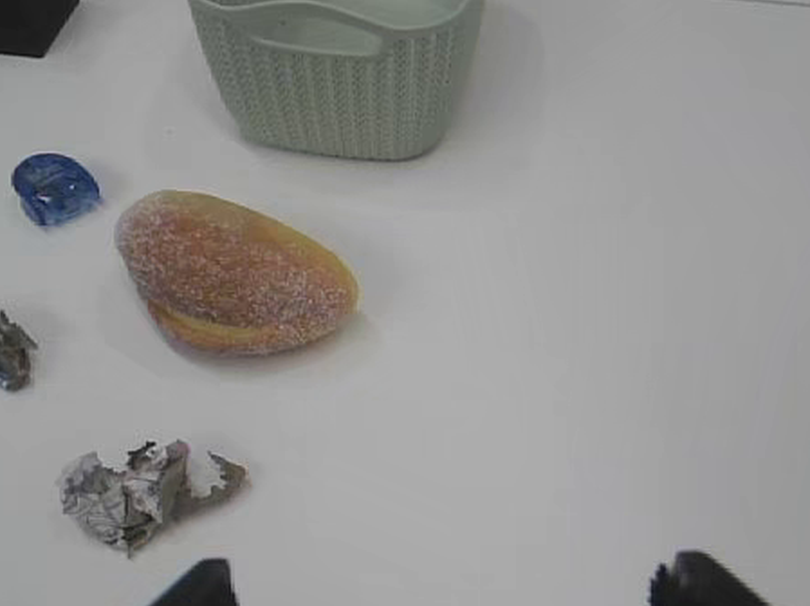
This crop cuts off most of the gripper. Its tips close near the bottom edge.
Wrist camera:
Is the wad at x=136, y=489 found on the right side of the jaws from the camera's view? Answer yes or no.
No.

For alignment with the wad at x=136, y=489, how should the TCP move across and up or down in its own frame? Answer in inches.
4.8 left; 4.3 down

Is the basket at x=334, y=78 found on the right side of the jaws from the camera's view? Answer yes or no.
No.

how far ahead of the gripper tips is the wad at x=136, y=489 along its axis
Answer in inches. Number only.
8.5

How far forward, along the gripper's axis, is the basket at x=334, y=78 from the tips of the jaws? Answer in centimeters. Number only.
38.2

